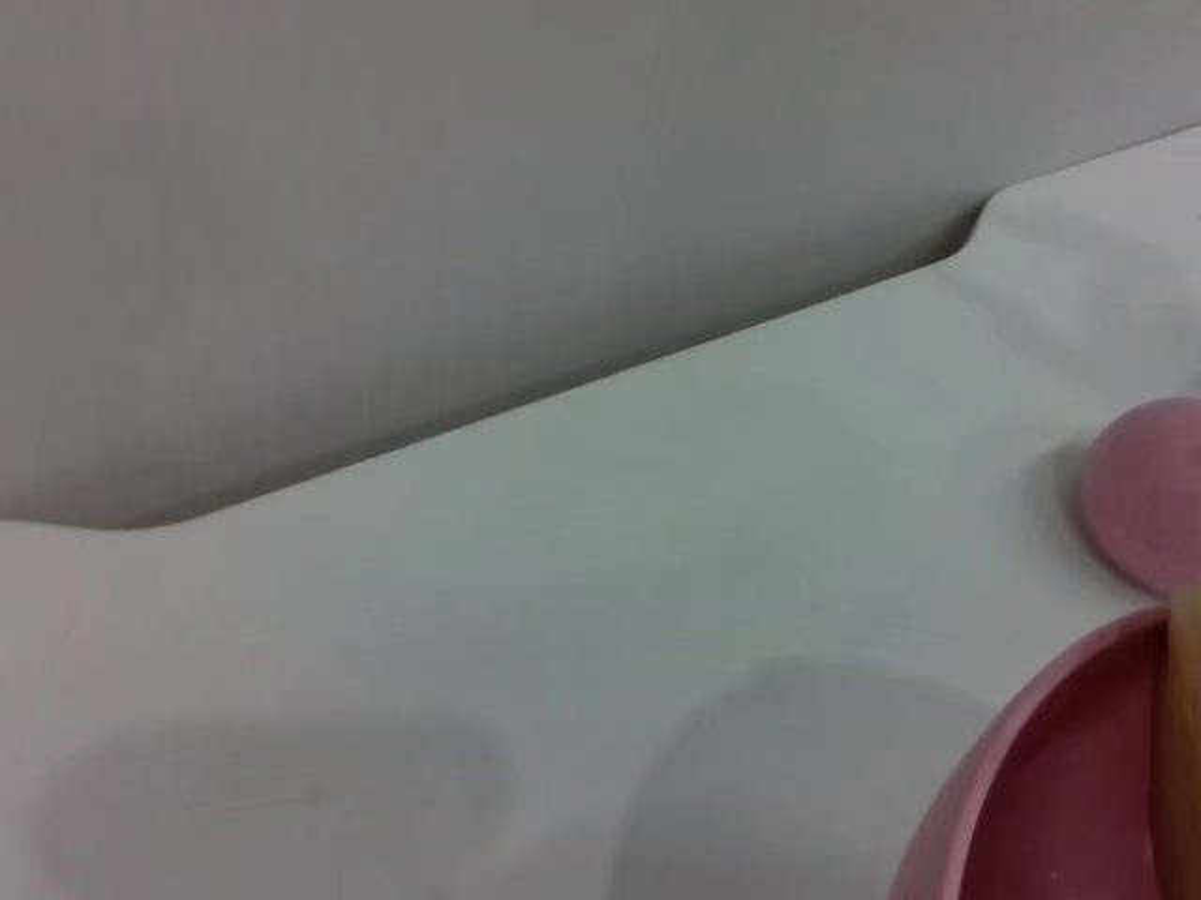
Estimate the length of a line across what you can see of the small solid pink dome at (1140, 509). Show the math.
Physical size: about 5.5 cm
Endpoints: (1140, 407), (1140, 582)
Apparent size = 582 - 407 = 175 px
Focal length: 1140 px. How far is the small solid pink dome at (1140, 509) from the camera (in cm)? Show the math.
Distance from the camera = focal length * physical size / apparent size = 1140 * 5.5 / 175 = 35.8 cm
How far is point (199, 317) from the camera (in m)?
0.296
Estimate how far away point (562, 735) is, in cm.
29.5
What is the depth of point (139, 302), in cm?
28.2
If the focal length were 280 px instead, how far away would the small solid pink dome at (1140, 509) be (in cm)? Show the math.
Distance from the camera = focal length * physical size / apparent size = 280 * 5.5 / 175 = 8.8 cm
